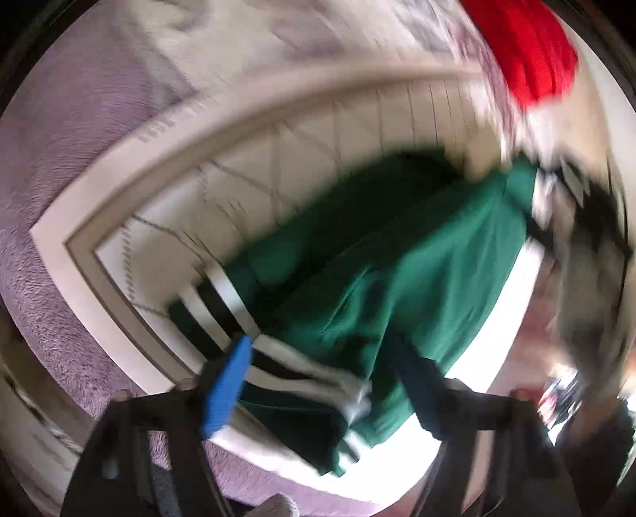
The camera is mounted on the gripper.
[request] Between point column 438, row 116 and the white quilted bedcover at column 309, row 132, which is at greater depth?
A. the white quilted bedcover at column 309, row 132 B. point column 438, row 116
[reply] B
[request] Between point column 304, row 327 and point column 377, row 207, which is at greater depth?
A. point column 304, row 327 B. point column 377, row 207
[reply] B
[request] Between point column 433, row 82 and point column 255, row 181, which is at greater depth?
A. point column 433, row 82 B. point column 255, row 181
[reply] A
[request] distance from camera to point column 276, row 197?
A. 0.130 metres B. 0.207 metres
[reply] A
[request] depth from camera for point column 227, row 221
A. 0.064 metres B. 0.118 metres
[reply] B
